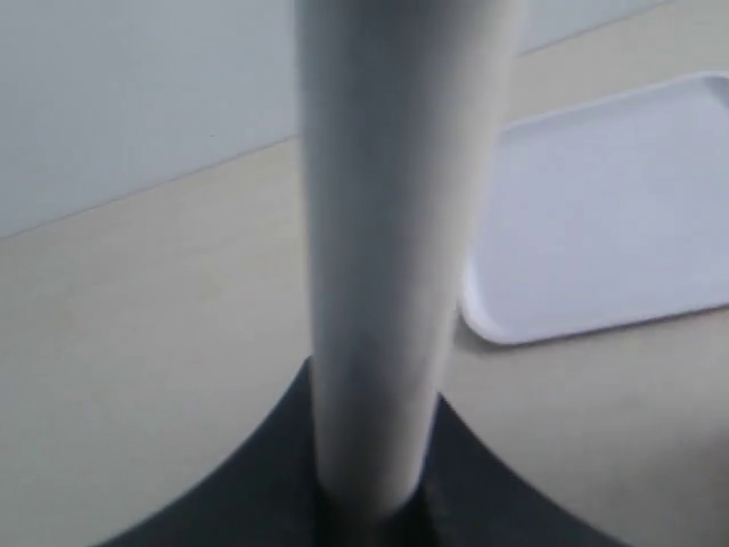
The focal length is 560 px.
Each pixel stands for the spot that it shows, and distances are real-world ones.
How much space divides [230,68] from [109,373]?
27.4 cm

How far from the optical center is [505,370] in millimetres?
383

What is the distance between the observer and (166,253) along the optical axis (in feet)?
1.705

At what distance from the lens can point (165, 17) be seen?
437 millimetres

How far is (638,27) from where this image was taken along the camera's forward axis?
52.5 cm

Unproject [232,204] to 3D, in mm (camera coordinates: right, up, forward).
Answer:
(-123, 42, 533)

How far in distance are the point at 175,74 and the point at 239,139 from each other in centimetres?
9.1

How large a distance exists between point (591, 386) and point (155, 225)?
16.02 inches

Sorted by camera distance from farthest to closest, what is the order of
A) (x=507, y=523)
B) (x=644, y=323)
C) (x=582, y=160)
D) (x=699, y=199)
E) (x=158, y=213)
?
(x=158, y=213) → (x=582, y=160) → (x=699, y=199) → (x=644, y=323) → (x=507, y=523)

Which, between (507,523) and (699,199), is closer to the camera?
(507,523)

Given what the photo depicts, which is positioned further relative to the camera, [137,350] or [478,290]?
[137,350]

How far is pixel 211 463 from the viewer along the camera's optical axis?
1.310 feet

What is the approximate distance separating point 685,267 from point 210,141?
1.367 feet

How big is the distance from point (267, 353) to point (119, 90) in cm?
25.6

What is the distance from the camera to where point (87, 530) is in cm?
39.6

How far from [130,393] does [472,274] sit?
284 millimetres

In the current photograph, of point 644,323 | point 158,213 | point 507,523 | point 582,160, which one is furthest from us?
point 158,213

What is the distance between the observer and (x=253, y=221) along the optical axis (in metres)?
0.515

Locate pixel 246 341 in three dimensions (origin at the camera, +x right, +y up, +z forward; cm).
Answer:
(-9.2, -7.4, 44.7)

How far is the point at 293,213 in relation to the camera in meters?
0.508

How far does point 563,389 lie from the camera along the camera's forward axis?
0.366 m

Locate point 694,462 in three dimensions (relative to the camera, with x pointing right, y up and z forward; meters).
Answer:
(0.191, -0.123, 0.327)
